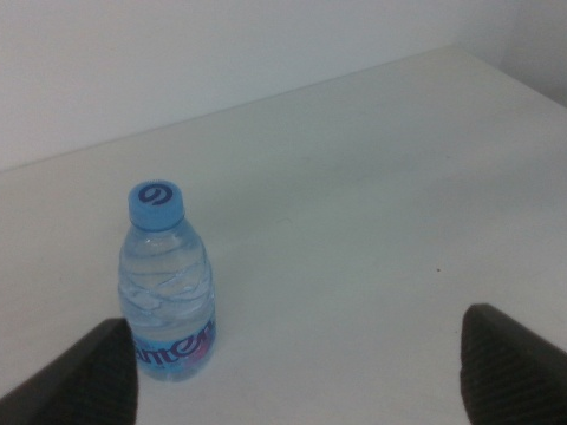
### Would the gripper have to move left or right to meet the bottle @ [164, 267]?
left

### How far past the fingertips, in the pointing direction, is the bottle @ [164, 267]? In cm, please. Digits only.
19.5

